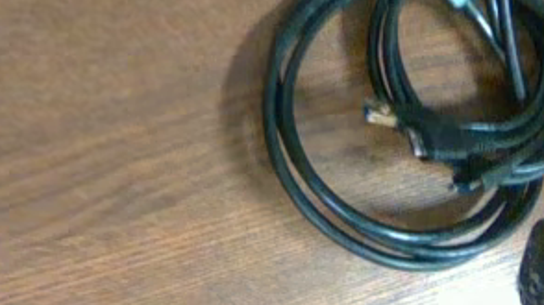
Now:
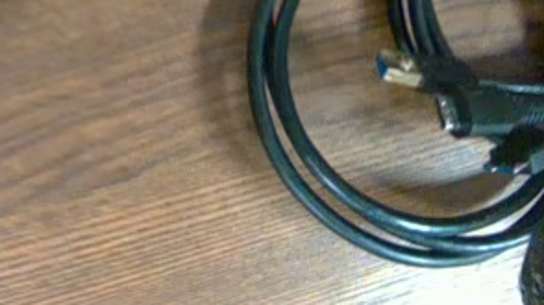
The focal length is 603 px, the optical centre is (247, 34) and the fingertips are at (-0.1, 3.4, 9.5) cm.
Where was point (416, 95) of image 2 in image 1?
[394, 135]
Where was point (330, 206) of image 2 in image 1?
[332, 222]
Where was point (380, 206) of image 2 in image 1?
[372, 219]
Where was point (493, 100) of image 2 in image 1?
[451, 134]
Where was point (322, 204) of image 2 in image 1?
[327, 221]
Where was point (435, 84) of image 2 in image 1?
[407, 122]
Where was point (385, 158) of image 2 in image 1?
[373, 188]
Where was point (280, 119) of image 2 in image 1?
[289, 155]
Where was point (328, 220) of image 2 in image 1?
[332, 234]
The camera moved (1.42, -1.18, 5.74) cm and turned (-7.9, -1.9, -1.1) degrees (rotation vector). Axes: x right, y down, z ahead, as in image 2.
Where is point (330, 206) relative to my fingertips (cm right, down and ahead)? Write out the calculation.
In image 1: (332, 222)
Lens distortion: small
With the camera's turn undone = (332, 222) rotated by (7.9, 1.9, 1.1) degrees = (347, 136)
Parallax in y = 136 - 206 = -70 px
Pixels from centre = 136 - 34 = 102 px
Depth = (focal length · move down - pixels from centre · move ahead) / parallax = (603 · (-1.18) - 102 · 5.74) / (-70) = (-711.54 - 585.48) / (-70) = -1297.02 / (-70) = 18.5 cm
Right of the camera = (x - centre x) · depth / focal length = (330 - 247) · 18.5 / 603 = 2.5 cm
Down from the camera = (y - centre y) · depth / focal length = (206 - 34) · 18.5 / 603 = 5.3 cm
From the fingertips = (right, down, depth) - fingertips = (2.5, 5.3, 18.5) - (-0.1, 3.4, 9.5) = (2.6, 1.9, 9.0) cm
Would closing now pinch that exact spot? no
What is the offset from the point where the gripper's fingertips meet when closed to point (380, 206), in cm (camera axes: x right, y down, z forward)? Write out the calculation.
In image 1: (372, 219)
Lens distortion: small
With the camera's turn undone = (372, 219) rotated by (7.9, 1.9, 1.1) degrees = (386, 135)
Parallax in y = 135 - 206 = -71 px
Pixels from centre = 135 - 34 = 101 px
Depth = (focal length · move down - pixels from centre · move ahead) / parallax = (603 · (-1.18) - 101 · 5.74) / (-71) = (-711.54 - 579.74) / (-71) = -1291.28 / (-71) = 18.2 cm
Right of the camera = (x - centre x) · depth / focal length = (380 - 247) · 18.2 / 603 = 4.0 cm
Down from the camera = (y - centre y) · depth / focal length = (206 - 34) · 18.2 / 603 = 5.2 cm
From the fingertips = (right, down, depth) - fingertips = (4.0, 5.2, 18.2) - (-0.1, 3.4, 9.5) = (4.1, 1.8, 8.7) cm
Would closing now pinch that exact spot? no
